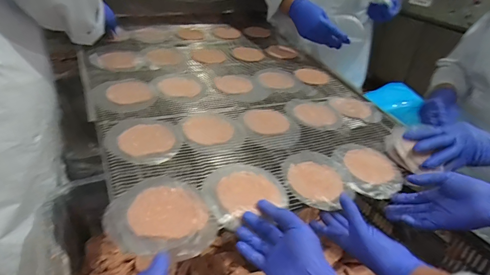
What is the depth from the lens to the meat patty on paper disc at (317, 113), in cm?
71.6
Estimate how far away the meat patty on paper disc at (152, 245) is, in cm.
43.6
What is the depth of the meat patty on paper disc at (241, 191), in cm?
49.2
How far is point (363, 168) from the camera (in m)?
0.577
